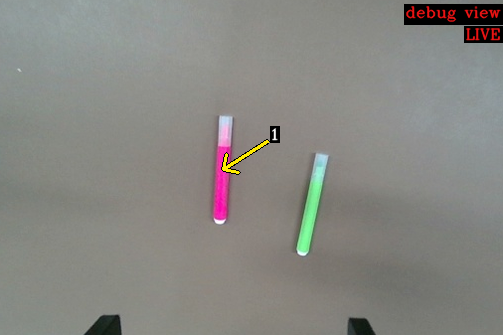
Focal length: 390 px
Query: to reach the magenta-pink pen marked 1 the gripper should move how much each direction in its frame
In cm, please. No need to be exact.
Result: 4 centimeters left / 5 centimeters up / 31 centimeters forward
